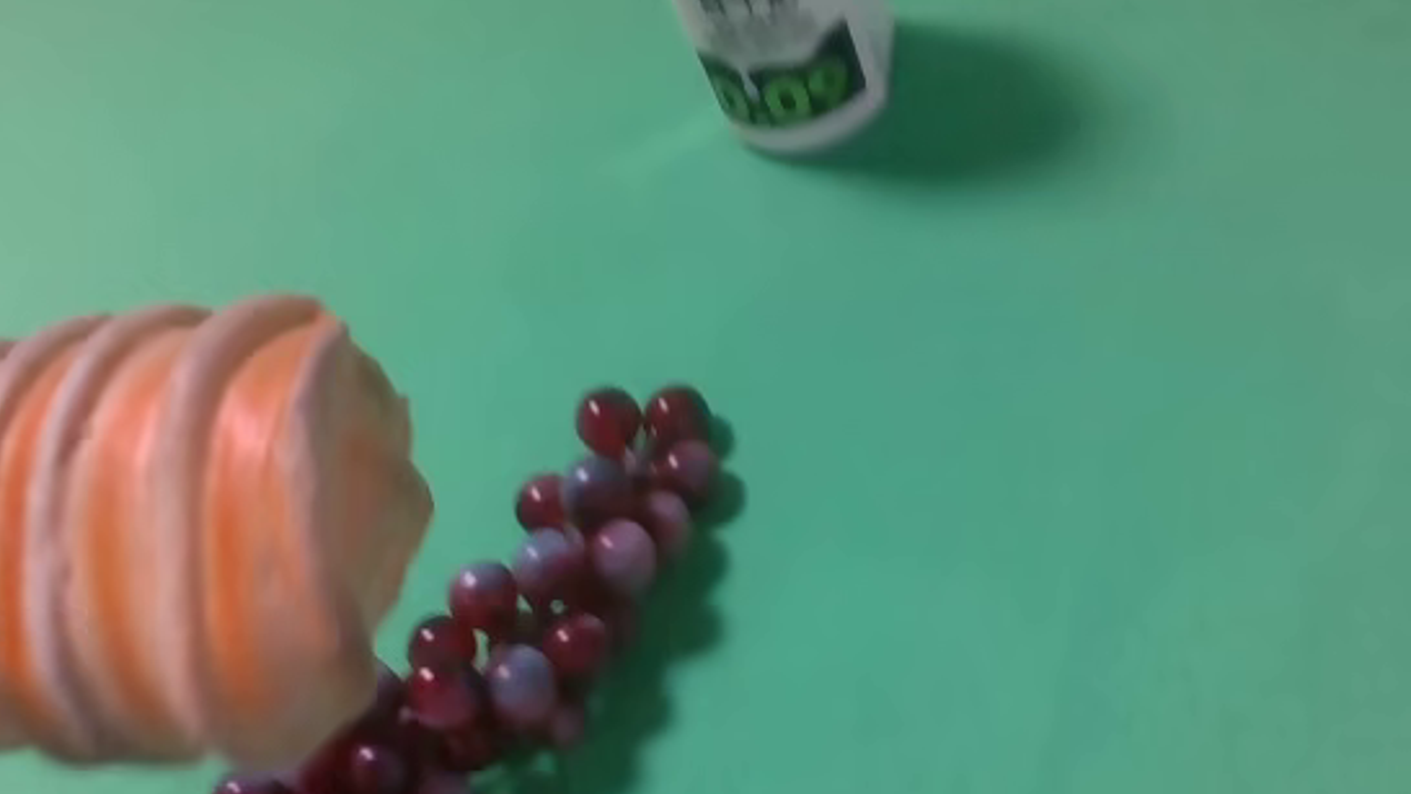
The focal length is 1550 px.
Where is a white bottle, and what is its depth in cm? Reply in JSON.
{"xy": [779, 34], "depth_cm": 46.0}
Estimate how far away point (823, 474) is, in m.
0.434
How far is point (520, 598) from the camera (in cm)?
42.2
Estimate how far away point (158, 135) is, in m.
0.656
